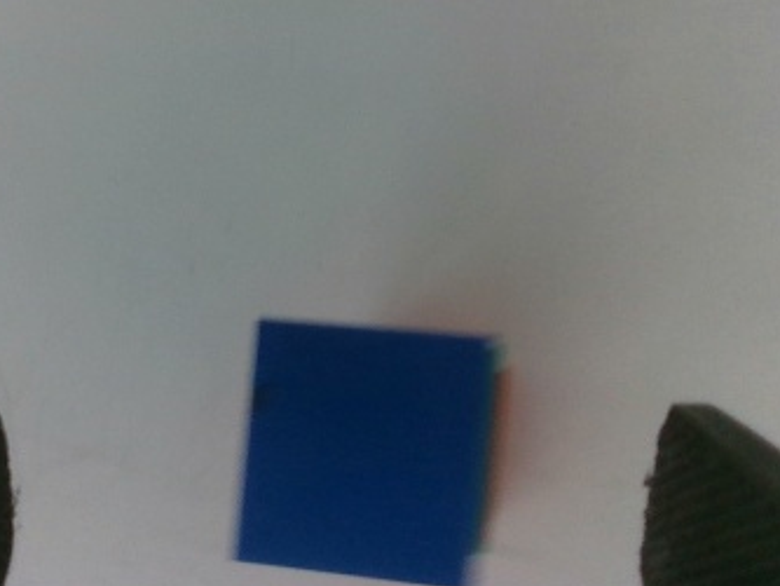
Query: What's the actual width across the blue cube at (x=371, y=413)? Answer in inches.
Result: Roughly 1.9 in
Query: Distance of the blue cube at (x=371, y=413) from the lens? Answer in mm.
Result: Roughly 217 mm
